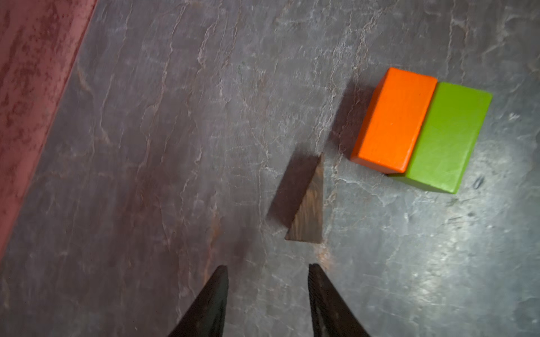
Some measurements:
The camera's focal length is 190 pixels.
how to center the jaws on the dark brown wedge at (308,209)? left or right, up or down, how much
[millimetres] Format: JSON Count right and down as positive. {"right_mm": 28, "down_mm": -4}
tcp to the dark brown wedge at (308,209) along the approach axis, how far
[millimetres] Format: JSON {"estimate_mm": 43}
